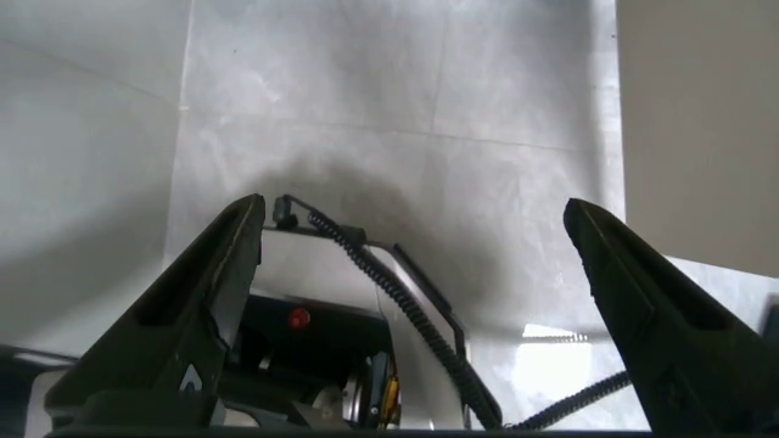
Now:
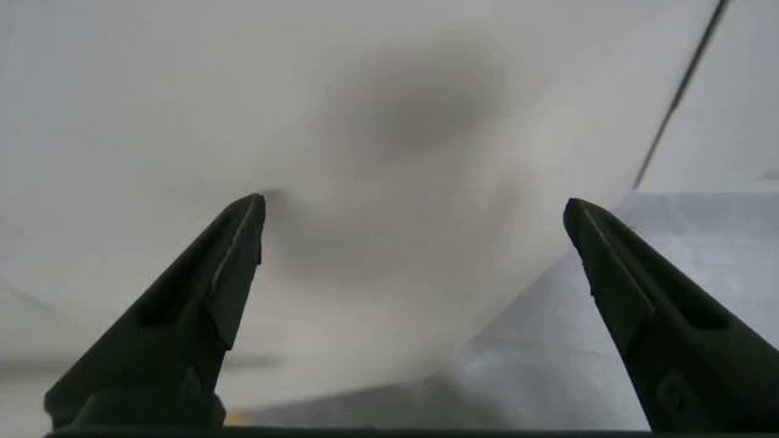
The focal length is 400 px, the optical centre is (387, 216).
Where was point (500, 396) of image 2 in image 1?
[469, 186]
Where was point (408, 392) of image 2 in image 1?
[386, 188]
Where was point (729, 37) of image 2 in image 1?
out of view
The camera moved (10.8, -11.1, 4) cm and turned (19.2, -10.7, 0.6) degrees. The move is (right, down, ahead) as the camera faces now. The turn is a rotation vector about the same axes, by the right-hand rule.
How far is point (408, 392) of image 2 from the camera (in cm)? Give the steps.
Match in image 1: (386, 188)
Lens distortion: small
With the camera's turn undone = (386, 188) rotated by (-19.2, 10.7, -0.6) degrees = (464, 325)
Shift in y = 325 − 392 = -67 px
Pixels from centre = 325 − 216 = 109 px
Depth = (focal length × move down − pixels from centre × move ahead) / shift = (400 × (-11.1) − 109 × 4) / (-67) = (-4440 − 436) / (-67) = -4876 / (-67) = 72.8 cm
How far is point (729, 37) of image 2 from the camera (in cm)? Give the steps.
Match in image 1: out of view, so can't triangulate
Estimated depth ≈ 27.0 cm
